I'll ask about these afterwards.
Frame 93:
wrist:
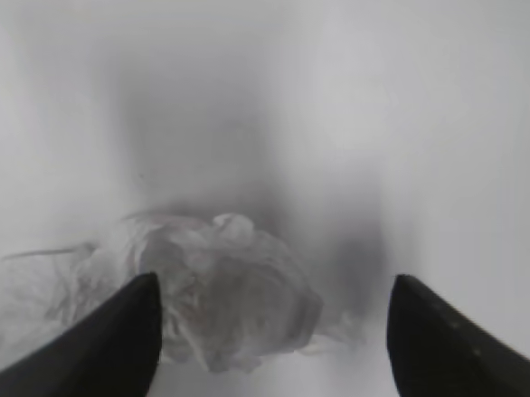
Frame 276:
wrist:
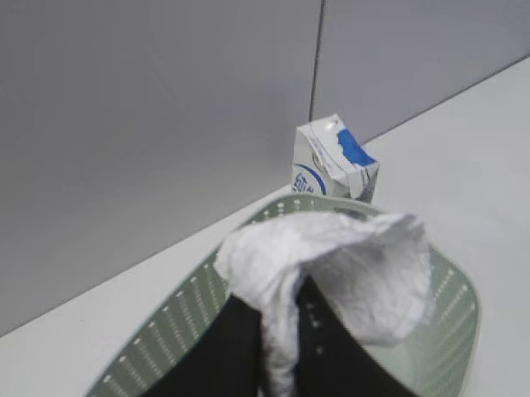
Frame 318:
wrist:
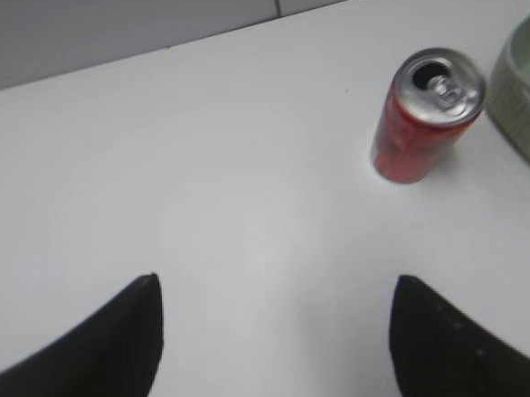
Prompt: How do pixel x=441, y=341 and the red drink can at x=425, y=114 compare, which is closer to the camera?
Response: Pixel x=441, y=341

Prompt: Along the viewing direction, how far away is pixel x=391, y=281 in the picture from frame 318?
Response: 14.9 inches

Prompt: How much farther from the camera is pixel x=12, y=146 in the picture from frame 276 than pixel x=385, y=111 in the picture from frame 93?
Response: 4.4 inches

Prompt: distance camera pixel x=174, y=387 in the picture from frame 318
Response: 15.0 inches

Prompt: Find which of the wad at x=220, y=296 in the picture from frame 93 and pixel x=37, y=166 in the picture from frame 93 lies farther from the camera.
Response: The wad at x=220, y=296 in the picture from frame 93

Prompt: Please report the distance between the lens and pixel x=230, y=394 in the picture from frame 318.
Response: 14.7 inches

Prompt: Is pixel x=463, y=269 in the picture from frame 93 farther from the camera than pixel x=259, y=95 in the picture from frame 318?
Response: No

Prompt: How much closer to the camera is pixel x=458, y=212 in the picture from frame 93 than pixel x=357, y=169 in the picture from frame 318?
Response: 9.3 inches

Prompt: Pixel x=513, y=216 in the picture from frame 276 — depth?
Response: 16.8 inches

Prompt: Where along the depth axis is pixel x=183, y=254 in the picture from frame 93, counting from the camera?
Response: 5.6 inches

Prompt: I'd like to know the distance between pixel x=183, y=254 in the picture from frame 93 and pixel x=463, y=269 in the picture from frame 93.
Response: 4.4 inches

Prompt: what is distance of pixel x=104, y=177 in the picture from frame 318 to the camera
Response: 17.1 inches

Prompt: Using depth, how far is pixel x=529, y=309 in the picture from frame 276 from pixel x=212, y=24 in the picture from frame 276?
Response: 12.6 inches

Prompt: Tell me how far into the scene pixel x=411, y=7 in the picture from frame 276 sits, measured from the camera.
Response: 17.4 inches

